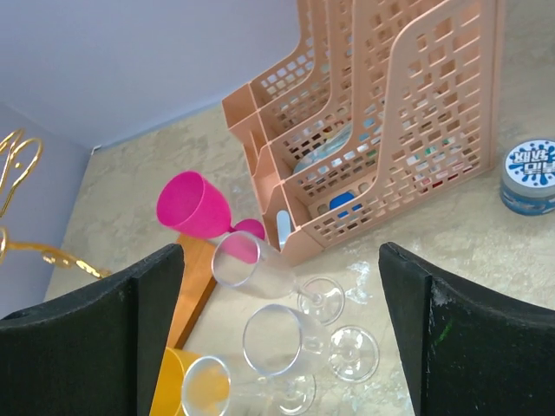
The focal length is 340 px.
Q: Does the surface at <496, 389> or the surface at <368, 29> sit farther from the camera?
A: Out of the surface at <496, 389> and the surface at <368, 29>, the one further from the camera is the surface at <368, 29>.
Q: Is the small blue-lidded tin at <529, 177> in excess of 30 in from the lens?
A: No
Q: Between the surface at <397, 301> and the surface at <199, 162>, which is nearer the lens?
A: Comparing the surface at <199, 162> and the surface at <397, 301>, the smaller distance from the camera belongs to the surface at <397, 301>.
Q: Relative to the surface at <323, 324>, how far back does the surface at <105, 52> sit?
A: Relative to the camera, the surface at <105, 52> is deeper than the surface at <323, 324> by 9.2 in.
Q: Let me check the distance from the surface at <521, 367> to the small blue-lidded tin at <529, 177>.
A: The direct distance between the surface at <521, 367> and the small blue-lidded tin at <529, 177> works out to 14.5 in.
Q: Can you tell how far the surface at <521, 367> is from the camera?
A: The distance between the lens and the surface at <521, 367> is 2.4 in.
